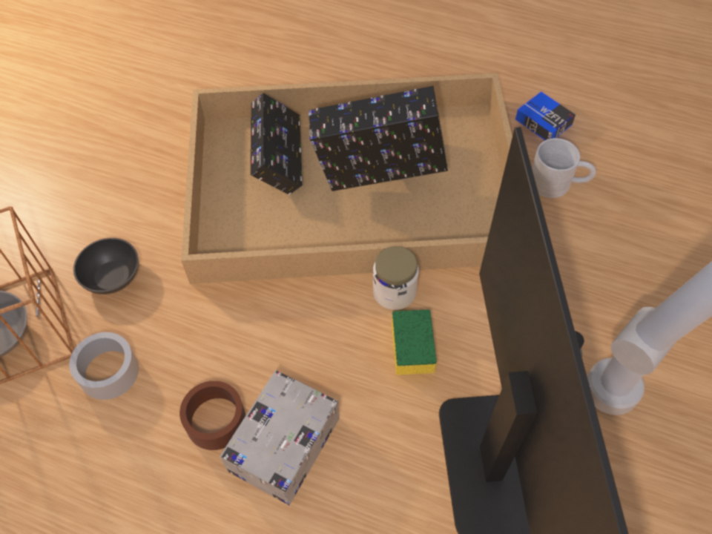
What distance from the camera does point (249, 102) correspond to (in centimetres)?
150.8

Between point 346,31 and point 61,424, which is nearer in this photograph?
point 61,424

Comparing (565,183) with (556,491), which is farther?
(565,183)

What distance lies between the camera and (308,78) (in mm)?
1603

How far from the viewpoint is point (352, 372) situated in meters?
1.238

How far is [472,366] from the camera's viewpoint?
1.242 metres

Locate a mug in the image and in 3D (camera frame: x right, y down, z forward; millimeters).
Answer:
(559, 159), at (387, -204, 1441)

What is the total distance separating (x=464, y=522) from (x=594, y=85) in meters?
0.956

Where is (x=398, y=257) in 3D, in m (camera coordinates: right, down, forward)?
(0.070, -0.015, 1.245)

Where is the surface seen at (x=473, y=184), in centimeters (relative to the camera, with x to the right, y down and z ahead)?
(22.4, -15.7, 144.3)

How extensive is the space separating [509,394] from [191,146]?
78.0 centimetres

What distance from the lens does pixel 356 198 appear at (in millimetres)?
1427

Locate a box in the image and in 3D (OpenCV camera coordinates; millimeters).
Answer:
[275, 144], at (-149, -226, 1405)

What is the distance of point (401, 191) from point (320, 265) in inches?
9.41

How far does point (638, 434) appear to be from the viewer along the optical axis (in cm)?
117.8

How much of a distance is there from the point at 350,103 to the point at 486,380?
508 millimetres

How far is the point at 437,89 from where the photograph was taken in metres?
1.511

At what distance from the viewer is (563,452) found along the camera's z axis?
32.06 inches

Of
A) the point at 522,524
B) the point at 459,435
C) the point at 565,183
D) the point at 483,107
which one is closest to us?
the point at 522,524
